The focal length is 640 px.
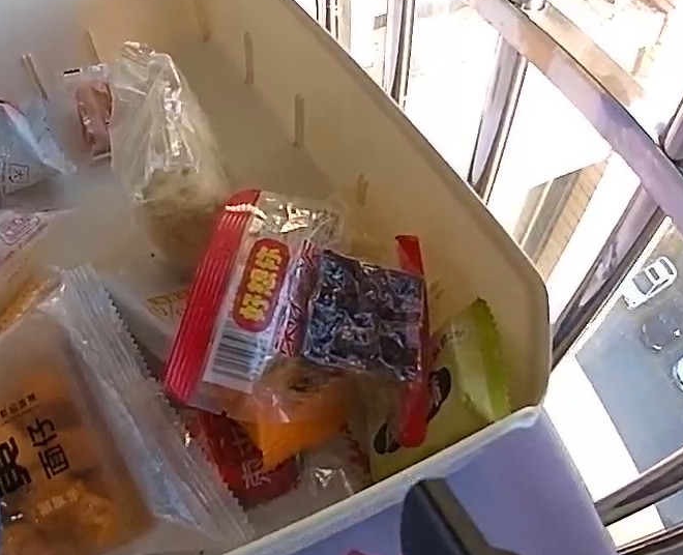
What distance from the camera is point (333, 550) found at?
22.5 centimetres

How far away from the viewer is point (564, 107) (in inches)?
13.68

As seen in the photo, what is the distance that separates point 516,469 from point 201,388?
0.453 ft

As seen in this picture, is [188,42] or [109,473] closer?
[109,473]

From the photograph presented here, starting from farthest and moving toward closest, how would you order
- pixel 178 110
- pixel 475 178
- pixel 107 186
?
pixel 475 178, pixel 107 186, pixel 178 110

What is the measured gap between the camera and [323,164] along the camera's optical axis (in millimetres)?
306

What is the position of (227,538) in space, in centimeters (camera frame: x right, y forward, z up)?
(-3.2, 17.6, -7.8)

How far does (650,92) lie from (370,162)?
14.5cm

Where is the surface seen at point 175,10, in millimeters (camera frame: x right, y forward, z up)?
(-94, 353, 165)

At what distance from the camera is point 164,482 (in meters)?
0.176

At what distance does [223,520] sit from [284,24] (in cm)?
21.4

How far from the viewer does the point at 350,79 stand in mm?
242

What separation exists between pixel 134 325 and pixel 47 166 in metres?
0.119

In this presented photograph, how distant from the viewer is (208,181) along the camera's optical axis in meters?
0.210

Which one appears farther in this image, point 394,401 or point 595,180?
point 595,180

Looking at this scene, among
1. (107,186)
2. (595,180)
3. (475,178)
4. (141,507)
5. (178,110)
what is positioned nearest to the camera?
(141,507)

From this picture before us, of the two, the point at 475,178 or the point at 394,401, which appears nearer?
the point at 394,401

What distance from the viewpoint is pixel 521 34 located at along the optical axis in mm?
311

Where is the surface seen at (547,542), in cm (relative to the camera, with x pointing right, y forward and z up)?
(8.7, 22.9, -10.2)

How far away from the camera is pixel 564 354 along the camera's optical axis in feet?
1.369

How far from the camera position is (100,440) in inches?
6.95

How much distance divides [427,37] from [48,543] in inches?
16.23

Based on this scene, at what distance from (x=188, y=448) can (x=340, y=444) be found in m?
0.065
